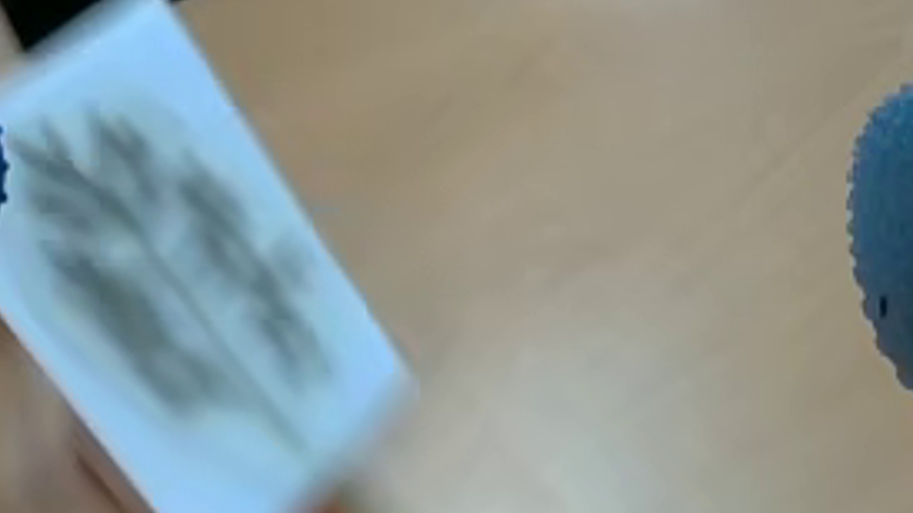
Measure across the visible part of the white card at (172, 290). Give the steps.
Real span ≈ 15.3 cm
Edges: (26, 71), (318, 509)
Span in pixels = √((318 - 26)² + (509 - 71)²) = 526 px
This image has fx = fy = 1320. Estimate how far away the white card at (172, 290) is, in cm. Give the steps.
Distance from the camera = focal length × real span / span in pixels = 1320 × 15.3 / 526 = 38.4 cm
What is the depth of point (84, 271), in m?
0.356
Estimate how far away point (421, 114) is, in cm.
60.6
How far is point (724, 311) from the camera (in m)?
0.481
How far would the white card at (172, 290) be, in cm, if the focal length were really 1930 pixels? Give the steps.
Distance from the camera = focal length × real span / span in pixels = 1930 × 15.3 / 526 = 56.1 cm
